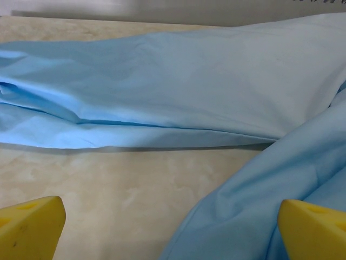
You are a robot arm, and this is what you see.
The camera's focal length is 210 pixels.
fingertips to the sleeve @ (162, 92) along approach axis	14.4 centimetres
